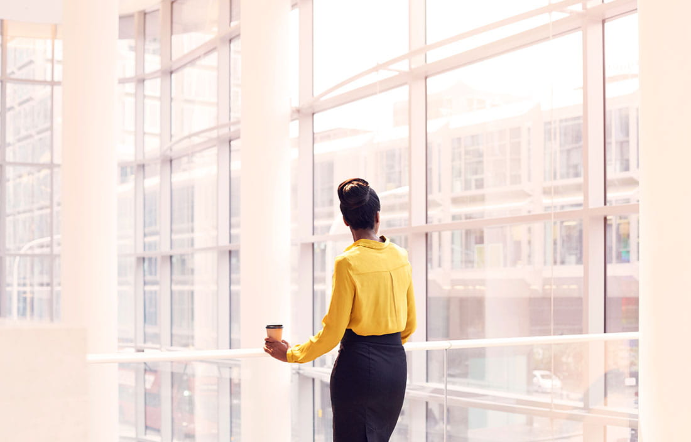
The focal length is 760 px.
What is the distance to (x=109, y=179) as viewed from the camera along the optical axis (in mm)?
8250

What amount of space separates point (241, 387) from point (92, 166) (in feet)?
14.8

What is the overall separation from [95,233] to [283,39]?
9.90ft

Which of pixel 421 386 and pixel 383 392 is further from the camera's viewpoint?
pixel 421 386

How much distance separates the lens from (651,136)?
2334 mm

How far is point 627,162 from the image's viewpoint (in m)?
5.18

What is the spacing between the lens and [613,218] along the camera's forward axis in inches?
207

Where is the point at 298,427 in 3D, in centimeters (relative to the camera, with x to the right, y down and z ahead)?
(-31, 136, 498)

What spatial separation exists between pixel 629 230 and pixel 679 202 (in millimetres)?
3073

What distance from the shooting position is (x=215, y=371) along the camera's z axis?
189 inches

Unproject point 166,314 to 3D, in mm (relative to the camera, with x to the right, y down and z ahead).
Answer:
(-2987, 1564, 12617)

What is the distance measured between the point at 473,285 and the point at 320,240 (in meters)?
2.42

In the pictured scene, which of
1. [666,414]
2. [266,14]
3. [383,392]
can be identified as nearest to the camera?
[666,414]

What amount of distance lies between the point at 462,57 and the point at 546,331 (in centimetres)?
240

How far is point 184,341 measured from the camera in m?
12.0

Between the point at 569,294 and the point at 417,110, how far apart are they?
7.76 ft

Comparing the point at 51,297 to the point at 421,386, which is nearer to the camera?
the point at 421,386

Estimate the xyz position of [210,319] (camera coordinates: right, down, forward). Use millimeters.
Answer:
(-2001, 1469, 11250)

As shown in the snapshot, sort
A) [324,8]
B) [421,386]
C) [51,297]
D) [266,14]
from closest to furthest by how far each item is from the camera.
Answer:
1. [421,386]
2. [266,14]
3. [324,8]
4. [51,297]

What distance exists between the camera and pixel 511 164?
19.9 feet

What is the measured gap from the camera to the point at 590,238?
5262 millimetres

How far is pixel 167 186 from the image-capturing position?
1262cm

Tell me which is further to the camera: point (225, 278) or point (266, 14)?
point (225, 278)
